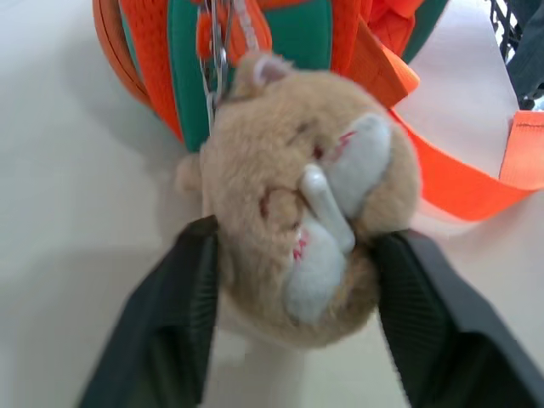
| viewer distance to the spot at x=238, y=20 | 10.1 cm. |
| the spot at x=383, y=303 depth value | 8.5 cm. |
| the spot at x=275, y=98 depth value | 8.9 cm. |
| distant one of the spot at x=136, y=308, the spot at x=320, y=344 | The spot at x=320, y=344. |
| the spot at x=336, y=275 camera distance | 8.1 cm. |
